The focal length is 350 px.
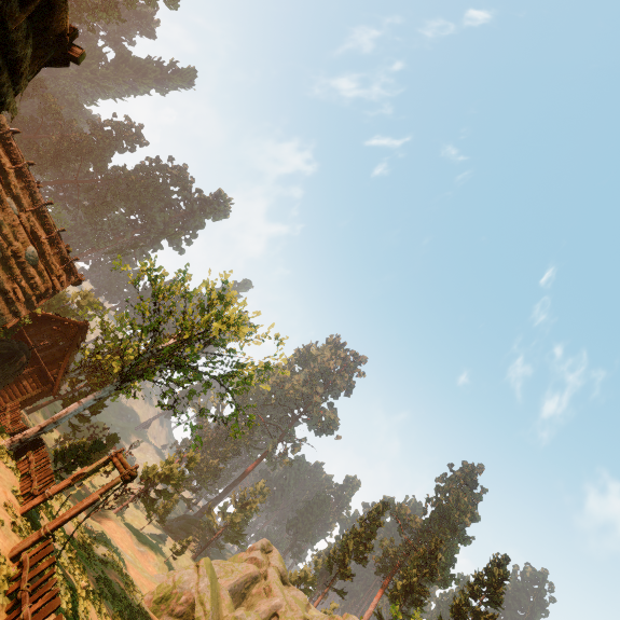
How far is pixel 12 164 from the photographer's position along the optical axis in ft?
65.4

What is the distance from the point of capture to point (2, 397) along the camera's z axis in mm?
28880

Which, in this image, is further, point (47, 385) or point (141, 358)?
point (47, 385)

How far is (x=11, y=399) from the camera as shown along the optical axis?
2913cm

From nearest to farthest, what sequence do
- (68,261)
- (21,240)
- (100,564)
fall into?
(21,240) → (68,261) → (100,564)

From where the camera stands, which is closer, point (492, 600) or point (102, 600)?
point (102, 600)

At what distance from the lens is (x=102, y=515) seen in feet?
137

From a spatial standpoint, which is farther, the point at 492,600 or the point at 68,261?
the point at 492,600

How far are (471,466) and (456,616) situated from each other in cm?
3957

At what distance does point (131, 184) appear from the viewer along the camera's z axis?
70847 mm

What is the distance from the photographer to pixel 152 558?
42.3 m

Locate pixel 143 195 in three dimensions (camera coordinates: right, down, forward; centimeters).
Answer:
(-3607, -2504, 7649)

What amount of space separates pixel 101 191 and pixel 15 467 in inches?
2763

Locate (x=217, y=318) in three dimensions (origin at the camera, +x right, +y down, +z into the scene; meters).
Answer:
(-6.51, 0.58, 24.74)

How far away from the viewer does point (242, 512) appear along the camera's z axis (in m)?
63.7

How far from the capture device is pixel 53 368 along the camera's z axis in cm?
3126

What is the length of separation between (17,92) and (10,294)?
56.7 feet

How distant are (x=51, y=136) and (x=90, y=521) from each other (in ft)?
220

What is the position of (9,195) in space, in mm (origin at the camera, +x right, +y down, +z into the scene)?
(-16501, -6315, 19585)

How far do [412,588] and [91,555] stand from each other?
122 ft

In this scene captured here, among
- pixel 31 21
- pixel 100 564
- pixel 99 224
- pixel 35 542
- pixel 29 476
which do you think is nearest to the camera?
pixel 31 21

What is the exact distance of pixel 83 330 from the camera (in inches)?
1299

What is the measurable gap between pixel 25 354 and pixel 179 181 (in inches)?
2718
